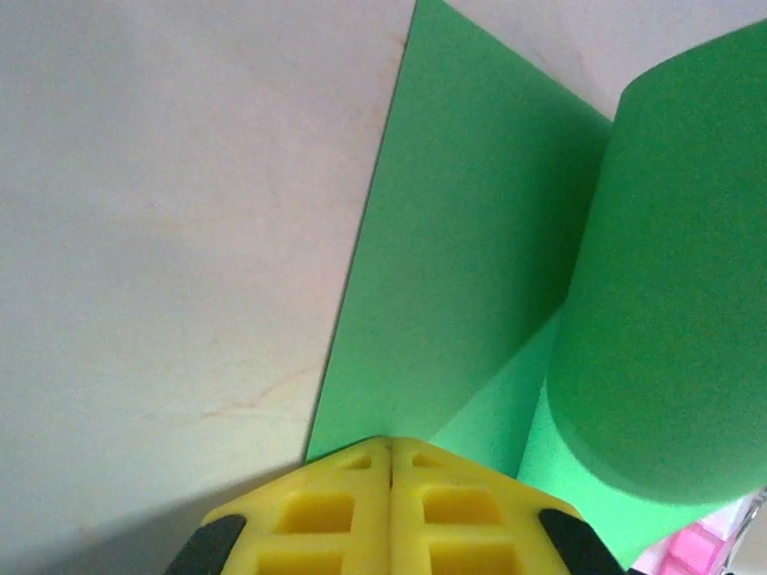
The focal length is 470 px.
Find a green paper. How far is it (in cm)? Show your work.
Pixel: (659, 371)
Opposite edges: (657, 67), (657, 498)
Size in the image = 498 - 67 = 431 px
Physical size ≈ 7.2 cm
Distance from the camera = focal length × physical size / size in the image = 470 × 7.2 / 431 = 7.9 cm
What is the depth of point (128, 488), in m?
0.063
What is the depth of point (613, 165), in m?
0.082
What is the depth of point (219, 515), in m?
0.064
